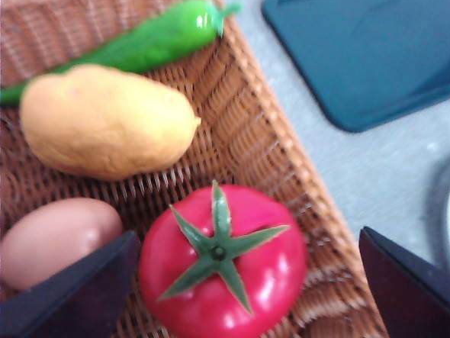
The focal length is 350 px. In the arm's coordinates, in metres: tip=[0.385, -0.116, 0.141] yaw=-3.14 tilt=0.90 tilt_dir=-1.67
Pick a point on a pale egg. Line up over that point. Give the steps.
Pale egg: pixel (57, 237)
Going straight down, the gripper lands at: (243, 261)
Offset right in the image: about -0.089 m
Offset up in the image: about 0.015 m
Image right, in the arm's axes = (cos(yaw), sin(yaw)) = (cos(-3.14), sin(-3.14)) = (-1.000, -0.002)
Image up, in the arm's axes = (-sin(yaw), cos(yaw)) = (0.002, -1.000)
Move = offset right * image right + offset up * image up = -0.089 * (-1.000, -0.002) + 0.015 * (0.002, -1.000) = (0.089, -0.015) m
Target = tip + move = (0.385, -0.116) + (0.089, -0.015) = (0.474, -0.131) m
Length of the move = sqrt(0.089^2 + (-0.015)^2) = 0.090 m
Lined up before moving (within 0.02 m)? 0.090 >= 0.02, so no
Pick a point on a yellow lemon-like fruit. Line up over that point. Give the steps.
Yellow lemon-like fruit: pixel (107, 120)
Going straight down, the gripper lands at: (243, 261)
Offset right in the image: about -0.072 m
Offset up in the image: about 0.071 m
Image right, in the arm's axes = (cos(yaw), sin(yaw)) = (cos(-3.14), sin(-3.14)) = (-1.000, -0.002)
Image up, in the arm's axes = (-sin(yaw), cos(yaw)) = (0.002, -1.000)
Move = offset right * image right + offset up * image up = -0.072 * (-1.000, -0.002) + 0.071 * (0.002, -1.000) = (0.072, -0.071) m
Target = tip + move = (0.385, -0.116) + (0.072, -0.071) = (0.457, -0.187) m
Length of the move = sqrt(0.072^2 + (-0.071)^2) = 0.101 m
Lined up before moving (within 0.02 m)? 0.101 >= 0.02, so no
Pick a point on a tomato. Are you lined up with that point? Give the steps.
Tomato: pixel (223, 262)
Going straight down, the gripper lands at: (243, 261)
Offset right in the image: about -0.009 m
Offset up in the image: about 0.000 m
Image right, in the arm's axes = (cos(yaw), sin(yaw)) = (cos(-3.14), sin(-3.14)) = (-1.000, -0.002)
Image up, in the arm's axes = (-sin(yaw), cos(yaw)) = (0.002, -1.000)
Move = offset right * image right + offset up * image up = -0.009 * (-1.000, -0.002) + 0.000 * (0.002, -1.000) = (0.009, 0.000) m
Target = tip + move = (0.385, -0.116) + (0.009, 0.000) = (0.394, -0.116) m
Length of the move = sqrt(0.009^2 + 0.000^2) = 0.009 m
Lined up (within 0.02 m)? 0.009 < 0.02, so yes
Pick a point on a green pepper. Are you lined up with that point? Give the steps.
Green pepper: pixel (149, 42)
Going straight down, the gripper lands at: (243, 261)
Offset right in the image: about -0.061 m
Offset up in the image: about 0.138 m
Image right, in the arm's axes = (cos(yaw), sin(yaw)) = (cos(-3.14), sin(-3.14)) = (-1.000, -0.002)
Image up, in the arm's axes = (-sin(yaw), cos(yaw)) = (0.002, -1.000)
Move = offset right * image right + offset up * image up = -0.061 * (-1.000, -0.002) + 0.138 * (0.002, -1.000) = (0.061, -0.138) m
Target = tip + move = (0.385, -0.116) + (0.061, -0.138) = (0.446, -0.254) m
Length of the move = sqrt(0.061^2 + (-0.138)^2) = 0.151 m
Lined up (within 0.02 m)? 0.151 >= 0.02, so no
